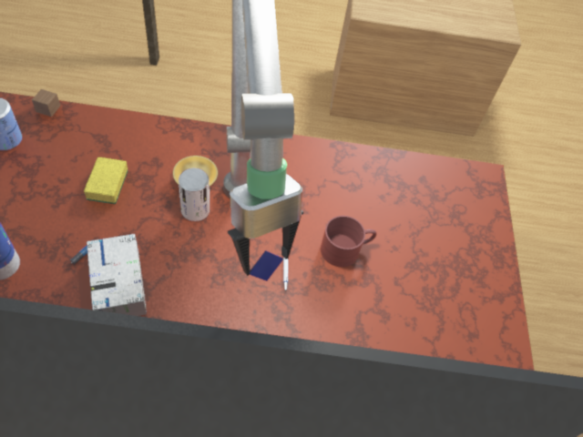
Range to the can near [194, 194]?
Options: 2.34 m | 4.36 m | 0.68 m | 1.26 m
1.26 m
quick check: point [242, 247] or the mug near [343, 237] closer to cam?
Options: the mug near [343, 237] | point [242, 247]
point [242, 247]
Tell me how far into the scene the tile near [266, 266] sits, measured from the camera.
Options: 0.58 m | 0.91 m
0.91 m
